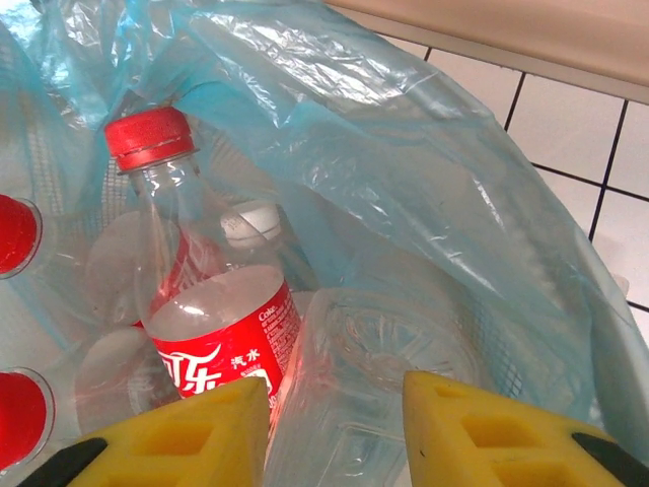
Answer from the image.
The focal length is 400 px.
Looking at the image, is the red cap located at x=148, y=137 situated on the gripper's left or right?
left
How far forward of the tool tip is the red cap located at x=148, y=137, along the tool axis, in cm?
7.5 cm
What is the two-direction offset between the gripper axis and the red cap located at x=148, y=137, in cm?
left by 6.4 cm and up by 4.4 cm
